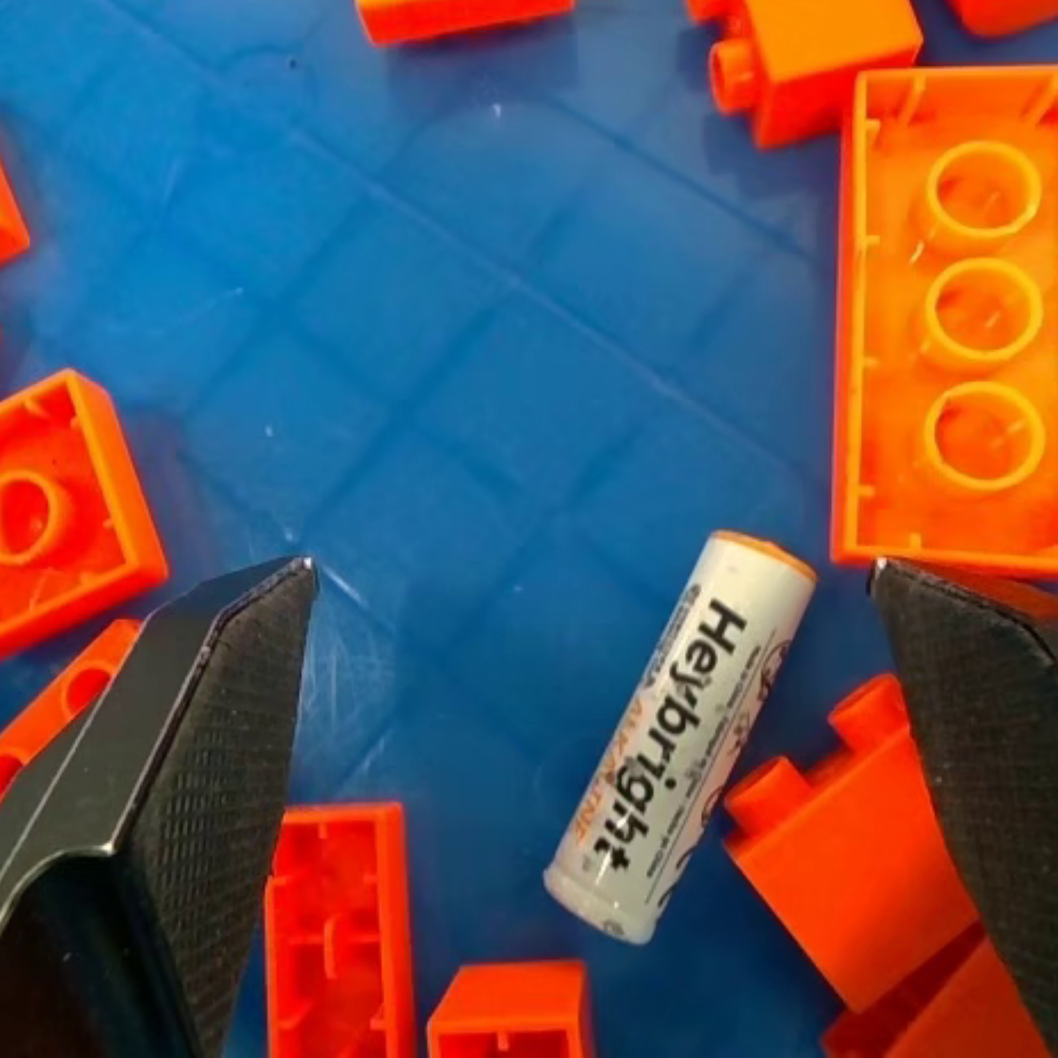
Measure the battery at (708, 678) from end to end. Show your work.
Actual span: about 5.2 cm
Opposite edges: (590, 921), (774, 546)
Span in the image = sqrt((774 - 590)^2 + (921 - 546)^2) = 418 px
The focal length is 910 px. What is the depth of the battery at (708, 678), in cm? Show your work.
Distance from the camera = focal length * actual span / span in the image = 910 * 5.2 / 418 = 11.3 cm
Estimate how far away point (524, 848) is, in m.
0.120
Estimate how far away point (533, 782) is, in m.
0.121
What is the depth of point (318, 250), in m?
0.143
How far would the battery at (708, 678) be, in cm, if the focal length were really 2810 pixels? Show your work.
Distance from the camera = focal length * actual span / span in the image = 2810 * 5.2 / 418 = 35.0 cm
